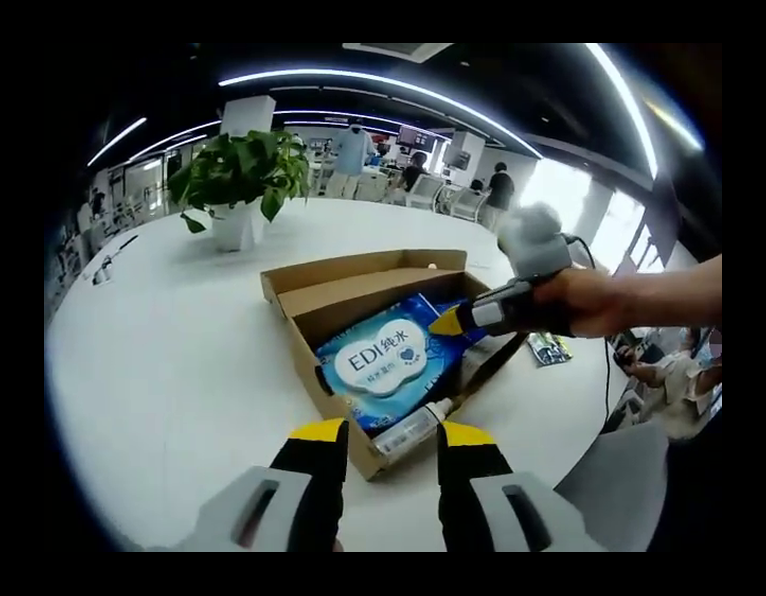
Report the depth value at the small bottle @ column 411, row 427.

The picture puts the small bottle @ column 411, row 427 at a depth of 20.1 centimeters.

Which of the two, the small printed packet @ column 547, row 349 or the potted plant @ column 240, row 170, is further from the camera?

Out of the small printed packet @ column 547, row 349 and the potted plant @ column 240, row 170, the one further from the camera is the small printed packet.

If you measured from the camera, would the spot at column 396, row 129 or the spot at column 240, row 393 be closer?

Depth-wise, of the spot at column 396, row 129 and the spot at column 240, row 393, the nearer is the spot at column 240, row 393.

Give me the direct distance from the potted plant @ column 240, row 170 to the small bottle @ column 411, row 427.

As the crow flies, the potted plant @ column 240, row 170 to the small bottle @ column 411, row 427 is 49.6 centimeters.

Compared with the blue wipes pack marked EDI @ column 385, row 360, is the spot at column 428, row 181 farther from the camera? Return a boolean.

true

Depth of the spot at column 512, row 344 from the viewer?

The depth of the spot at column 512, row 344 is 28.2 centimeters.

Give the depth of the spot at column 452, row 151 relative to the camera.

The spot at column 452, row 151 lies at roughly 268.0 centimeters from the camera.

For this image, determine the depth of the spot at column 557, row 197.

The estimated depth of the spot at column 557, row 197 from the camera is 312.4 centimeters.

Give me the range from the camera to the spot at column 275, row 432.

The camera sees the spot at column 275, row 432 at a depth of 19.0 centimeters.

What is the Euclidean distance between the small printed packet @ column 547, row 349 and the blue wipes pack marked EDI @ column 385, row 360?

A string stretched from the small printed packet @ column 547, row 349 to the blue wipes pack marked EDI @ column 385, row 360 would measure 38.0 centimeters.

